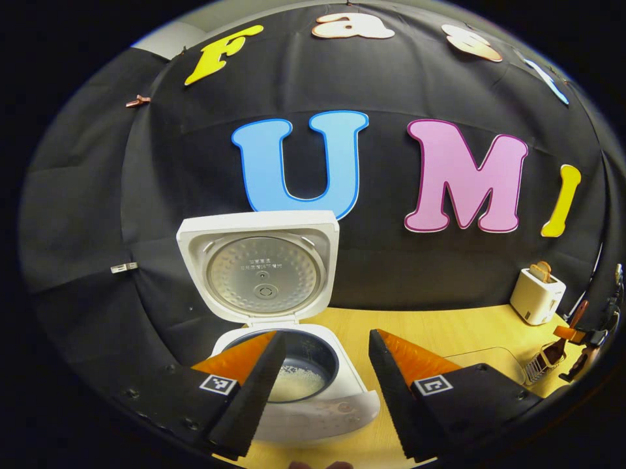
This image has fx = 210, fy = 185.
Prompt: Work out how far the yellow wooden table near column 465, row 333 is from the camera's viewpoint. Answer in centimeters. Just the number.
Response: 43.9

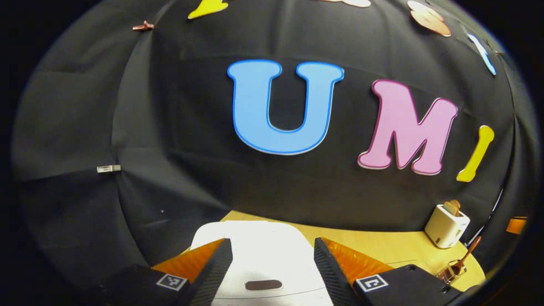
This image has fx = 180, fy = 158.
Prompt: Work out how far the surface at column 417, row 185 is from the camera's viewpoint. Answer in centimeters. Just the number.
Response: 46.9

